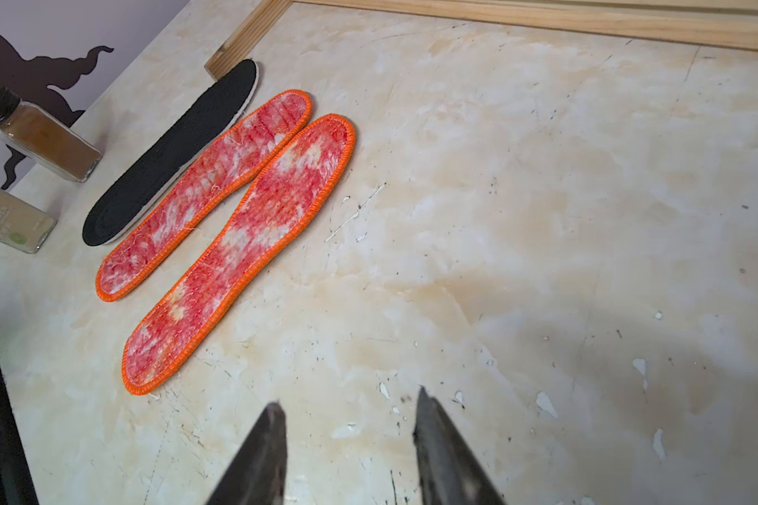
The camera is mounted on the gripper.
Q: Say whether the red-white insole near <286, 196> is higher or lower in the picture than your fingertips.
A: higher
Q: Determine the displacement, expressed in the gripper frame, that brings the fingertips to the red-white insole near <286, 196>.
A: left 2.0 inches, down 1.4 inches, forward 7.9 inches
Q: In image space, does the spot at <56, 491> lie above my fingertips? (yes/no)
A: no
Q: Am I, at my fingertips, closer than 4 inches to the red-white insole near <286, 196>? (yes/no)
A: no
